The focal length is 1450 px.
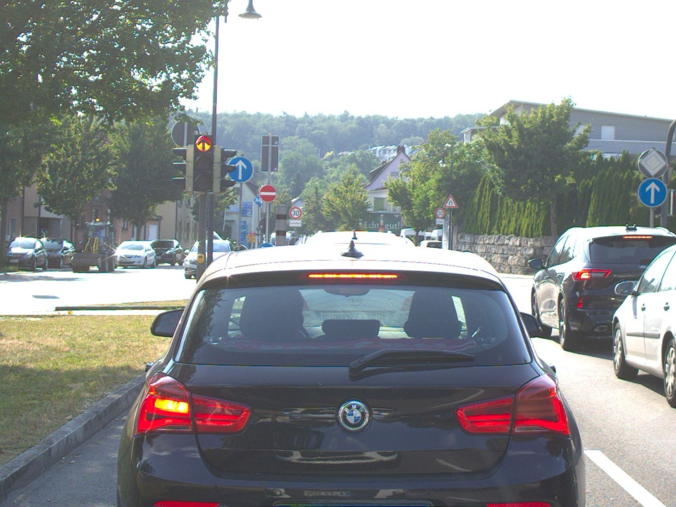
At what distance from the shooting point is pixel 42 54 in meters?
15.4

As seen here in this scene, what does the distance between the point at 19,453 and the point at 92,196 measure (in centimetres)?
6903

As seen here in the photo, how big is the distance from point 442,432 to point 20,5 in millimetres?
11308

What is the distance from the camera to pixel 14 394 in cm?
1239

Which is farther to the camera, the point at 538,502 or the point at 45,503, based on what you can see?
the point at 45,503

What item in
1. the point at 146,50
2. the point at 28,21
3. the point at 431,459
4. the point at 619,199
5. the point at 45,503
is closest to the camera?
the point at 431,459

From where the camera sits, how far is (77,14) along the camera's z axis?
15.4 meters

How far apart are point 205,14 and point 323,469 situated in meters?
12.2

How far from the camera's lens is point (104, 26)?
1679cm

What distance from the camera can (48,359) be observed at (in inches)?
623

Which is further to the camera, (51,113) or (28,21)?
(51,113)

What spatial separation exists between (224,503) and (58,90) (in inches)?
449

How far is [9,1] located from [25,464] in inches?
293

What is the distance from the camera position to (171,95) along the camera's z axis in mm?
17419

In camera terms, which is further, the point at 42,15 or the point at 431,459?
the point at 42,15

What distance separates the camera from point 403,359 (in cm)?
536

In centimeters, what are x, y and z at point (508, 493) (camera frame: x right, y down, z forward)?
(57, 79, 481)

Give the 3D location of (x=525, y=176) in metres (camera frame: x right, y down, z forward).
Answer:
(7.99, -3.23, 61.46)

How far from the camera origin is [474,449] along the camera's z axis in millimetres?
4895

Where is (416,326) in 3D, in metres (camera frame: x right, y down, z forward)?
(0.28, 0.26, 5.15)

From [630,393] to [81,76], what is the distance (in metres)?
7.05

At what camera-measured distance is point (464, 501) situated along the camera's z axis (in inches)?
189

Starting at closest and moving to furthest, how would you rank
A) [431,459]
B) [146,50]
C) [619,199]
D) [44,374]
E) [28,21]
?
[431,459]
[44,374]
[28,21]
[146,50]
[619,199]
